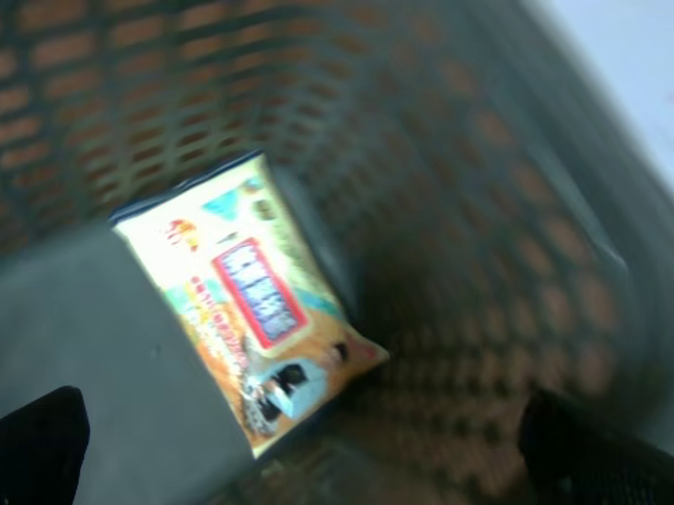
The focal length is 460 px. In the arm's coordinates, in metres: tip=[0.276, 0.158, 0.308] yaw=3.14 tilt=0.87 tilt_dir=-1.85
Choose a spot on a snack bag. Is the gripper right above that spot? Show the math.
Snack bag: pixel (218, 246)
Where the gripper would land: (187, 423)
Gap right in the image ≈ 0.011 m
Gap up in the image ≈ 0.133 m
Image right, in the arm's axes = (cos(yaw), sin(yaw)) = (cos(3.14), sin(3.14)) = (-1.000, 0.002)
Image up, in the arm's axes = (-sin(yaw), cos(yaw)) = (-0.002, -1.000)
Move = gap right × image right + gap up × image up = 0.011 × (-1.000, 0.002) + 0.133 × (-0.002, -1.000) = (-0.011, -0.133) m
Goal = tip + move = (0.276, 0.158) + (-0.011, -0.133) = (0.265, 0.025) m
Length of the move = √((-0.011)² + (-0.133)²) = 0.133 m
Lined up (within 0.02 m)? 0.133 ≥ 0.02, so no
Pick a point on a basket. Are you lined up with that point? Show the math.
Basket: pixel (511, 254)
Where the gripper would land: (187, 423)
Gap right in the image ≈ 0.161 m
Gap up in the image ≈ 0.091 m
Image right, in the arm's axes = (cos(yaw), sin(yaw)) = (cos(3.14), sin(3.14)) = (-1.000, 0.002)
Image up, in the arm's axes = (-sin(yaw), cos(yaw)) = (-0.002, -1.000)
Move = gap right × image right + gap up × image up = 0.161 × (-1.000, 0.002) + 0.091 × (-0.002, -1.000) = (-0.161, -0.091) m
Goal = tip + move = (0.276, 0.158) + (-0.161, -0.091) = (0.115, 0.067) m
Length of the move = √((-0.161)² + (-0.091)²) = 0.185 m
Lined up (within 0.02 m)? 0.185 ≥ 0.02, so no
